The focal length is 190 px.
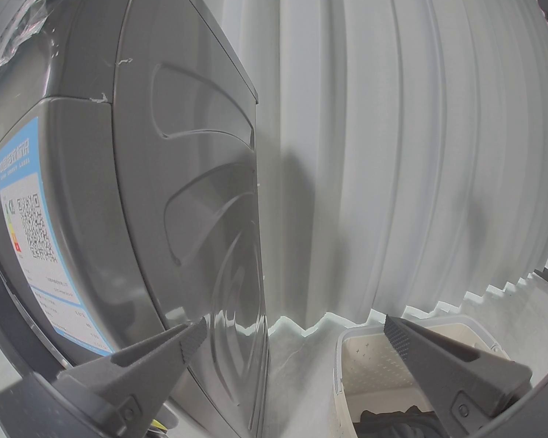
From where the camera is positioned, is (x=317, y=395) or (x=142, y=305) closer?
(x=142, y=305)

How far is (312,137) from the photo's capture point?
19.87 inches

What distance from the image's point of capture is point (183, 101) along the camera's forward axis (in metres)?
0.11

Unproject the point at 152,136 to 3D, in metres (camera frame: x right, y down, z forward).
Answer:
(-0.064, -0.043, 0.087)

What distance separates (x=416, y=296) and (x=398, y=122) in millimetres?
761

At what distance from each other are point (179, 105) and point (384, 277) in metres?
0.84

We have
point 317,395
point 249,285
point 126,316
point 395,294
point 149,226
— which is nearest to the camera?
point 126,316

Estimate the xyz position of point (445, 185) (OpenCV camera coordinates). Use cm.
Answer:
(65.1, -13.3, 55.8)

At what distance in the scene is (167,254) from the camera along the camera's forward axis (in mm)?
104

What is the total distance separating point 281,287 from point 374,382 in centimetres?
46.8

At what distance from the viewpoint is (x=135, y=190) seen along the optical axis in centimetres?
7.8

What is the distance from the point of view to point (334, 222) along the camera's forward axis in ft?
2.07

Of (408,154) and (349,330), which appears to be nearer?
(349,330)

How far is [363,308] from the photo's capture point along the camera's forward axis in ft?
2.21

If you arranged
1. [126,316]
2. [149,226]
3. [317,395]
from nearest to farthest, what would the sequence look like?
1. [126,316]
2. [149,226]
3. [317,395]

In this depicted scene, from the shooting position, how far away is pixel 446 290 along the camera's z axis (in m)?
0.69

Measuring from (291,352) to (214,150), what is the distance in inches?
29.35

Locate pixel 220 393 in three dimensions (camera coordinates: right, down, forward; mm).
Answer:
(-59, 178, 150)

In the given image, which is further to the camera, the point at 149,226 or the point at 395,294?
the point at 395,294

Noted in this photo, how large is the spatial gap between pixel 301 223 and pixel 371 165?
0.29 meters

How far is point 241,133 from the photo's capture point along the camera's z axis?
0.891ft

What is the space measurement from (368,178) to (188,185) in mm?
570

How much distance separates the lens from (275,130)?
553mm
